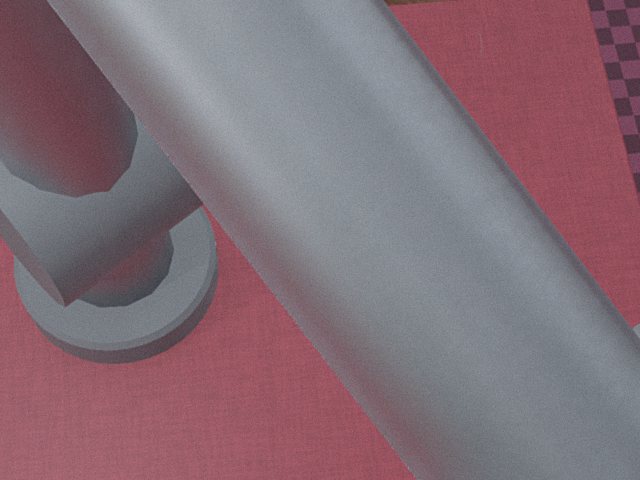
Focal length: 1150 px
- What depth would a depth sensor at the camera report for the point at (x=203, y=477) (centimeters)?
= 78.0
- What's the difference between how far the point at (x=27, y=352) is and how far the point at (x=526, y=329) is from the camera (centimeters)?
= 49.0
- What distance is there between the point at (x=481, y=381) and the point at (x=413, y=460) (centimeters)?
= 4.0
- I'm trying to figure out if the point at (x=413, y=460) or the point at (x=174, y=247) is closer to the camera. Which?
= point at (x=413, y=460)
